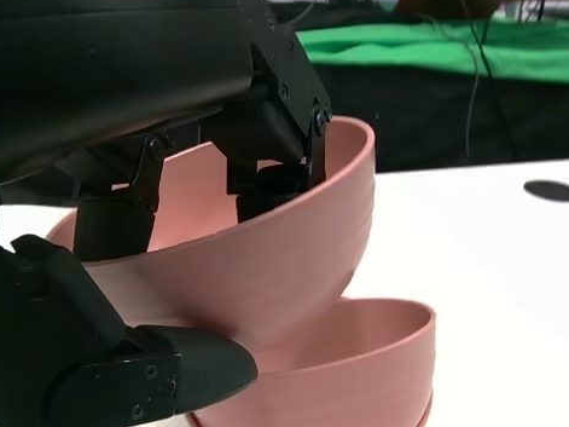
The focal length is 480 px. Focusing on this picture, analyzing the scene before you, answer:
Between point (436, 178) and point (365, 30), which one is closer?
point (436, 178)

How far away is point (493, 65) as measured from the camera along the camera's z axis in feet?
2.569

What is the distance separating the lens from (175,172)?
0.219 metres

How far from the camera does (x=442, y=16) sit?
1.009 metres

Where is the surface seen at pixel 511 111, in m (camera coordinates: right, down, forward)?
(0.381, -0.171, 0.822)

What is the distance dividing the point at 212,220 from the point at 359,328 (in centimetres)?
10.7

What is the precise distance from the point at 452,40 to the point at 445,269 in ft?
1.848

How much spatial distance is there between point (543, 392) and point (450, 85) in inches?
23.64

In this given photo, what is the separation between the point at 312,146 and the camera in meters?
0.140

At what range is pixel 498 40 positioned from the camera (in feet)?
2.791

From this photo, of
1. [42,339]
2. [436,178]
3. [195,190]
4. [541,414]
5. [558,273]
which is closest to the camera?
[42,339]

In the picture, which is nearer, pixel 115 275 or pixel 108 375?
pixel 108 375

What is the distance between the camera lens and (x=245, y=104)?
4.76 inches

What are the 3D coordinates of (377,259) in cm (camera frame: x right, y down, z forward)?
(7.8, 3.9, 40.9)

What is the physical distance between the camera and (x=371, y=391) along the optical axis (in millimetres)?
174

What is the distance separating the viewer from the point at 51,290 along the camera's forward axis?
0.083m

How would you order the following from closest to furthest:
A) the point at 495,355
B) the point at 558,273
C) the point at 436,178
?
the point at 495,355
the point at 558,273
the point at 436,178

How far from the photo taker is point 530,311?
1.135ft

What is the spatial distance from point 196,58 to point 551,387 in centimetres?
29.4

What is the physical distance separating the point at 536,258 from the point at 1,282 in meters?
0.420

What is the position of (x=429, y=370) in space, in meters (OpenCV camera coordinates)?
(0.060, 0.065, 0.200)

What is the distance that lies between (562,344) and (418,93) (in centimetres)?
53.9

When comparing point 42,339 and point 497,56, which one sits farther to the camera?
point 497,56
